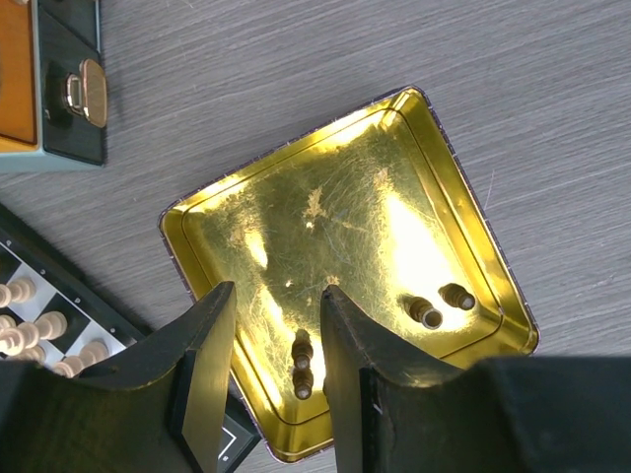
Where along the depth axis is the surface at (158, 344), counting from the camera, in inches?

The camera is 3.4 in from the surface at (158, 344).

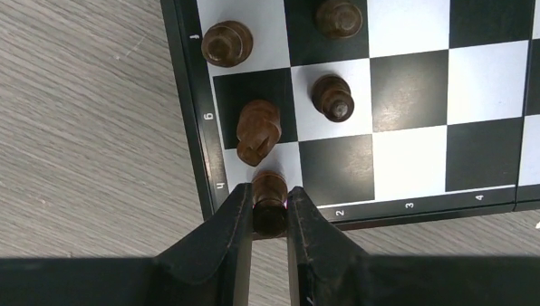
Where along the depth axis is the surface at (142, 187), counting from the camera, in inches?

The camera is 7.6 in from the surface at (142, 187).

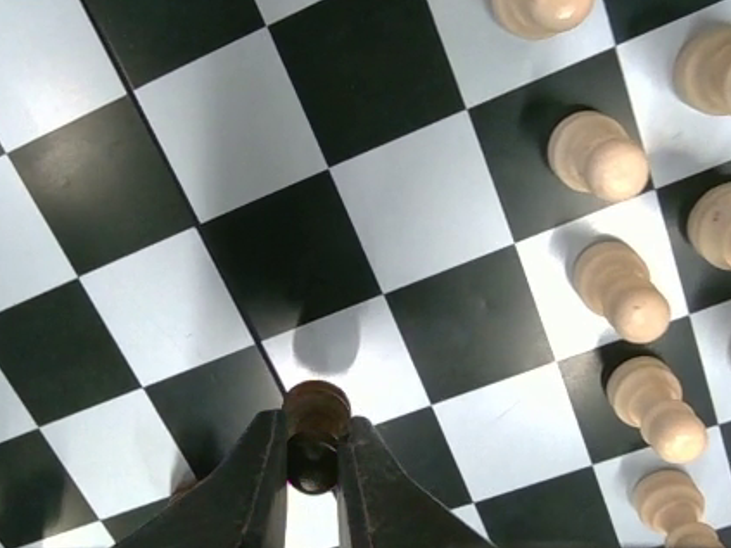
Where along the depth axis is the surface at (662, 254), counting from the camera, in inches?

The camera is 6.7 in from the surface at (662, 254).

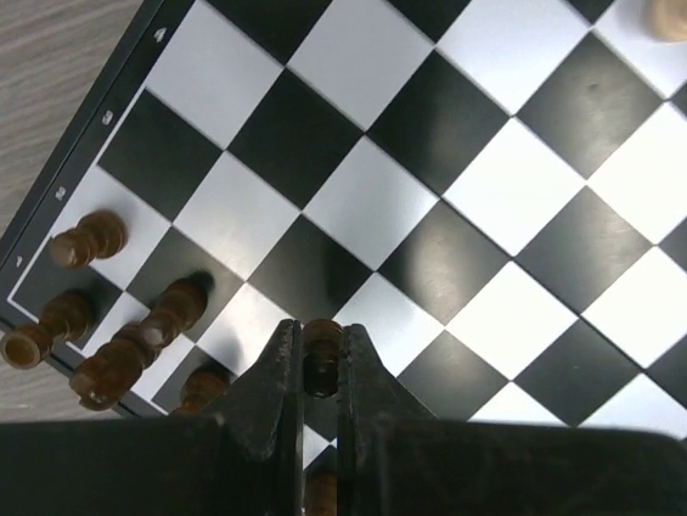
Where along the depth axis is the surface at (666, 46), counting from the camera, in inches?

The camera is 6.1 in from the surface at (666, 46).

